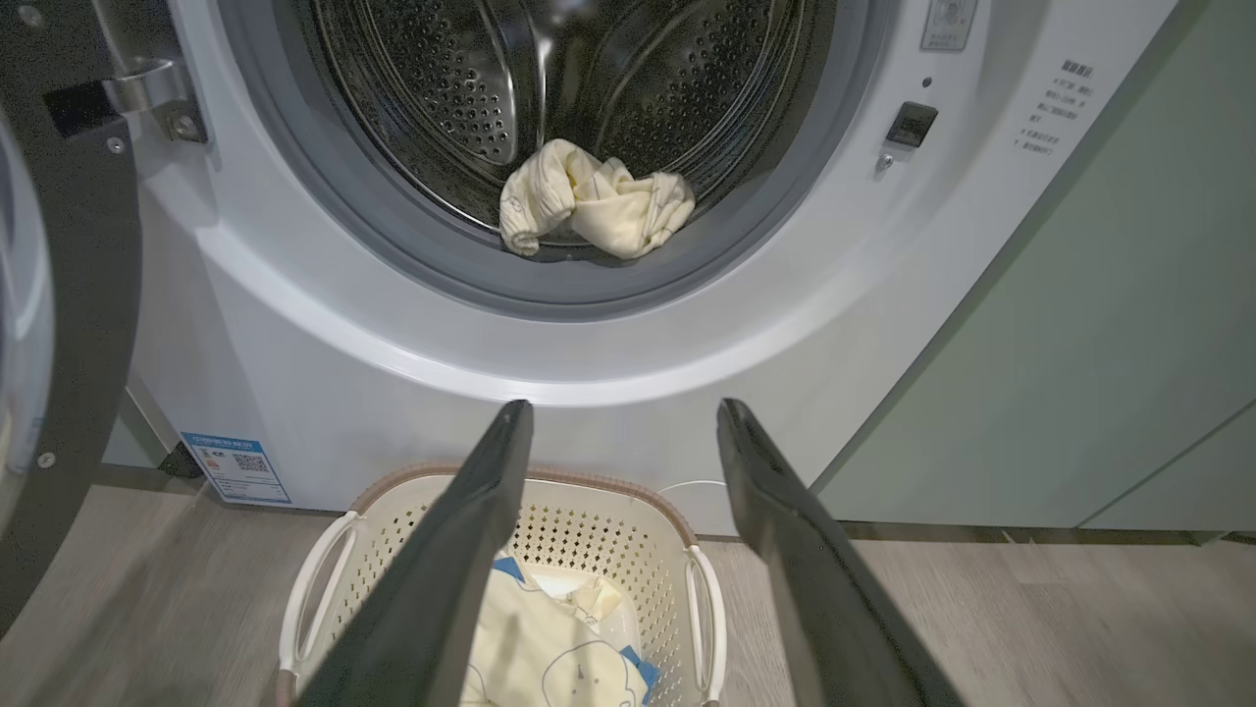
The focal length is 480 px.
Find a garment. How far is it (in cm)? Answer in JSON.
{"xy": [625, 212], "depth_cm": 34.5}
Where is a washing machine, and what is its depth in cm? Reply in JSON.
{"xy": [869, 124], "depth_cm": 26.4}
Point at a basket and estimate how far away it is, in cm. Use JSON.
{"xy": [600, 526], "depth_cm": 46.9}
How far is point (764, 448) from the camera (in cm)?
8.7
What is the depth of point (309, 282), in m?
0.319
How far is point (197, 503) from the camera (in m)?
0.512
